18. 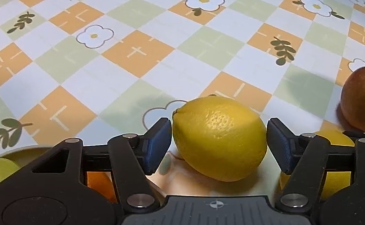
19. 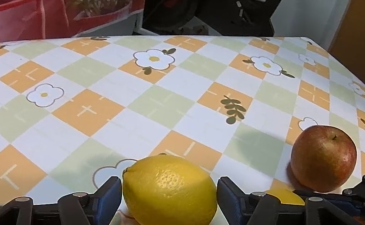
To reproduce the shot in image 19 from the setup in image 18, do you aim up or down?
up

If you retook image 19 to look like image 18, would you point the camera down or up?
down

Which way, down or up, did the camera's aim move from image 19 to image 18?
down

